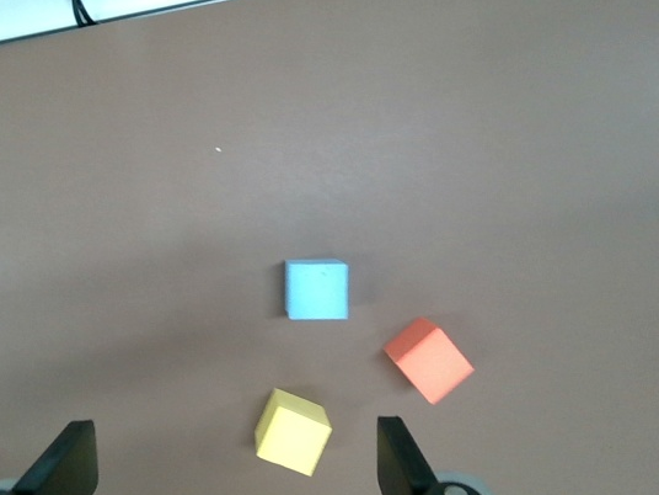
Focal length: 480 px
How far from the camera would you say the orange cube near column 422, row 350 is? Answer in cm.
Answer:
52.1 cm
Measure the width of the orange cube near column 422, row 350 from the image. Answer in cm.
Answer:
8.1 cm
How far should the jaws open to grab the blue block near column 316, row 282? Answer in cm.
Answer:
6.5 cm
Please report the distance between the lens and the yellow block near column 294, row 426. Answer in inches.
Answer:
20.1 in
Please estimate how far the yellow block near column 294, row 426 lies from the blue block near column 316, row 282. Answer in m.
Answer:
0.157 m
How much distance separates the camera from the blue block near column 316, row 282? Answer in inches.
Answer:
19.8 in
